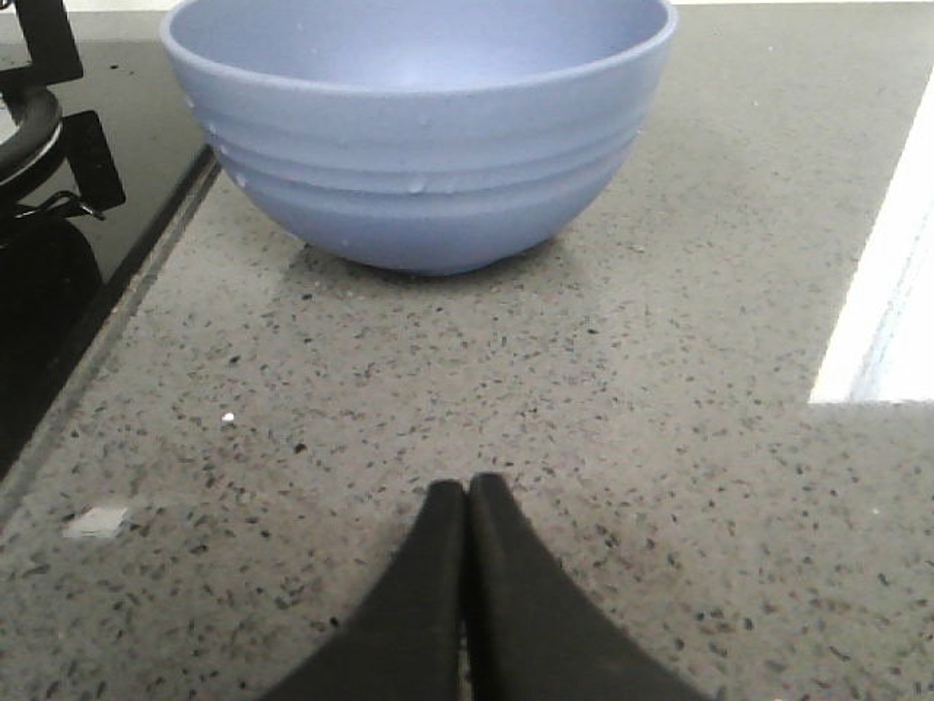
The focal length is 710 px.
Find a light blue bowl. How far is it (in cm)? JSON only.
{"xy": [429, 138], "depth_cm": 15.7}
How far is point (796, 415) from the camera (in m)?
0.18
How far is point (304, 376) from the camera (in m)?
0.20
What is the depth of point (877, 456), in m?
0.17
